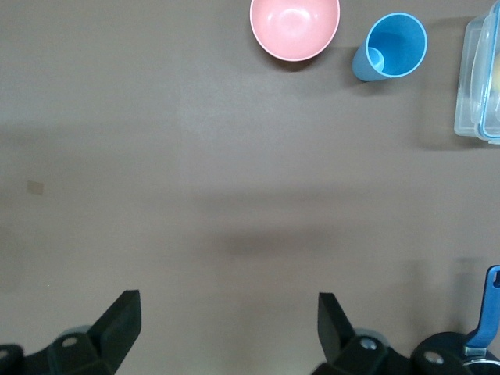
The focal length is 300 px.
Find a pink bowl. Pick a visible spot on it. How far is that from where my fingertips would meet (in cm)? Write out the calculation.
Where the fingertips would meet: at (232, 298), depth ≈ 16.4 cm
Pink bowl: at (294, 29), depth ≈ 49.1 cm
Forward = object depth - fingertip depth = 49.1 - 16.4 = 32.7 cm
Right of the fingertips ≈ 8.0 cm
Down from the fingertips ≈ -32.0 cm
Straight-line distance = sqrt(forward^2 + right^2 + down^2) = sqrt(32.7^2 + 8.0^2 + (-32.0)^2) = 46.4 cm
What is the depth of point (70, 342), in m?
0.104
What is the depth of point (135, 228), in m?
0.564
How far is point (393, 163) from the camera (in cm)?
53.8
